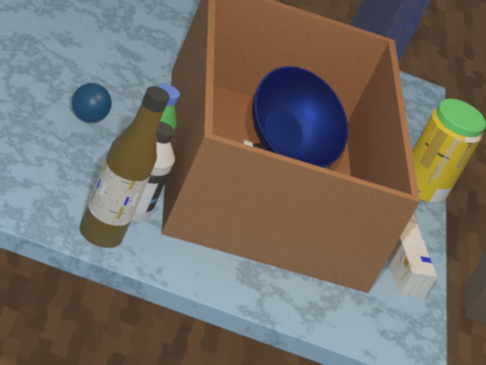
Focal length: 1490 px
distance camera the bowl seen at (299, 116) approximately 218 cm
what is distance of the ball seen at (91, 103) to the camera approximately 208 cm
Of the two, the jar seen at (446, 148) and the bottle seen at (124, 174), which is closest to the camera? the bottle
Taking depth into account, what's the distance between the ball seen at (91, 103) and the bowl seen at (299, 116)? approximately 31 cm
